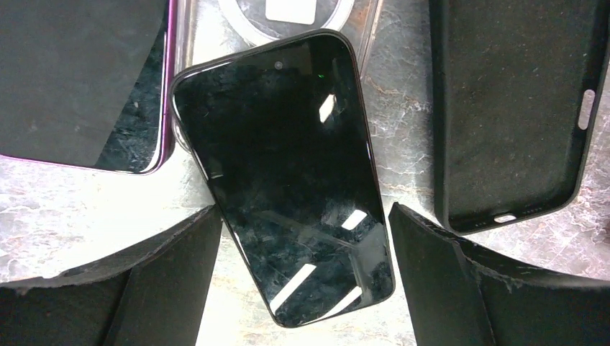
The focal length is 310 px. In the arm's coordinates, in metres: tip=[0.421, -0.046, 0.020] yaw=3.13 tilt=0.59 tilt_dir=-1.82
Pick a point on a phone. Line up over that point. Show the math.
Phone: pixel (270, 104)
Where the gripper would land: (306, 212)
Gap right in the picture ≈ -0.016 m
Gap up in the picture ≈ 0.051 m
Picture right, in the arm's axes = (cos(yaw), sin(yaw)) = (cos(3.13), sin(3.13)) = (-1.000, 0.012)
Picture up, in the arm's axes = (-sin(yaw), cos(yaw)) = (-0.012, -1.000)
Move = gap right × picture right + gap up × picture up = -0.016 × (-1.000, 0.012) + 0.051 × (-0.012, -1.000) = (0.015, -0.051) m
Goal = tip + move = (0.421, -0.046) + (0.015, -0.051) = (0.436, -0.097) m
Length of the move = √(0.015² + (-0.051)²) = 0.053 m
Lined up already (within 0.02 m)? 0.053 ≥ 0.02, so no
